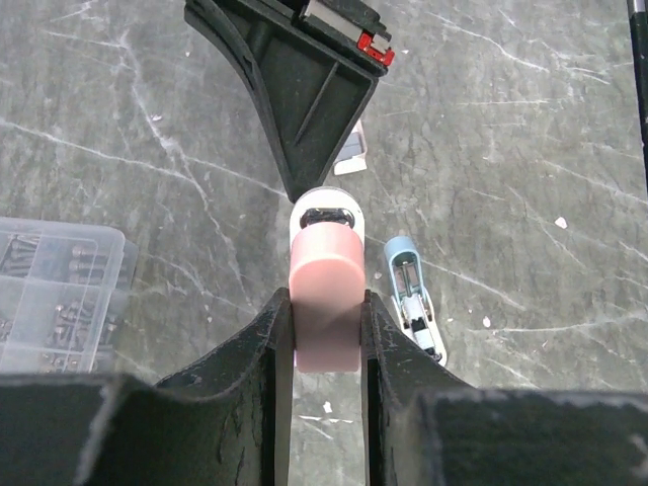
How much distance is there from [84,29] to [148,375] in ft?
1.23

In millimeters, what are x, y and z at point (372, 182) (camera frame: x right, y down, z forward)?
(43, -54, 388)

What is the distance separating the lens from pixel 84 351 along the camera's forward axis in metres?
0.34

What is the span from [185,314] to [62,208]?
0.548ft

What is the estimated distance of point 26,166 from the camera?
441 millimetres

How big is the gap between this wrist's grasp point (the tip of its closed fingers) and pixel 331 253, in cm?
3.2

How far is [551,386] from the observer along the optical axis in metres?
0.32

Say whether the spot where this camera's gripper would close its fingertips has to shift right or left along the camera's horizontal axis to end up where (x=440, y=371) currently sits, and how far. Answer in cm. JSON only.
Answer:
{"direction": "right", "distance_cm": 1.9}

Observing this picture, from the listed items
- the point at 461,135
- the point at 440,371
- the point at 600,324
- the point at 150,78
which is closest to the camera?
the point at 440,371

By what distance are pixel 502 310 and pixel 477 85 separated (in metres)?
0.21

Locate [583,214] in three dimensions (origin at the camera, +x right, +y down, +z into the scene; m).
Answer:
(0.219, -0.024, 0.354)

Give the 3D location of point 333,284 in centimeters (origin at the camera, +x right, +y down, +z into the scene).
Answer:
(0.3, 1.2, 12.5)

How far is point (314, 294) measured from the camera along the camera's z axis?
0.13m

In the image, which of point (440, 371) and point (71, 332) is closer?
point (440, 371)

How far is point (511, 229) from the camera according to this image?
0.36 metres

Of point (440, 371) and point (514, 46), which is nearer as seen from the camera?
point (440, 371)

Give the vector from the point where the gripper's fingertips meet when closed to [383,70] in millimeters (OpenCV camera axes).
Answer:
(27, -106, 72)

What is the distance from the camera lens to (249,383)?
0.07 m

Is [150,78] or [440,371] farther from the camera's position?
[150,78]

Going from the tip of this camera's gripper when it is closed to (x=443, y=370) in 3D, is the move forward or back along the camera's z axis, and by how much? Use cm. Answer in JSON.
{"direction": "back", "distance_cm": 6.8}

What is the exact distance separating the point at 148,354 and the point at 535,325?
31.7 cm

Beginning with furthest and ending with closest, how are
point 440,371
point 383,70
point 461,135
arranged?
point 461,135, point 383,70, point 440,371

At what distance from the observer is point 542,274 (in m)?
0.34

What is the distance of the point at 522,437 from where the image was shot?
0.03 meters

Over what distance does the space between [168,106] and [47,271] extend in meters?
0.19

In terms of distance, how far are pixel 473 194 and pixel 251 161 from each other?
20.3 centimetres

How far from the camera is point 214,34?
0.761 ft
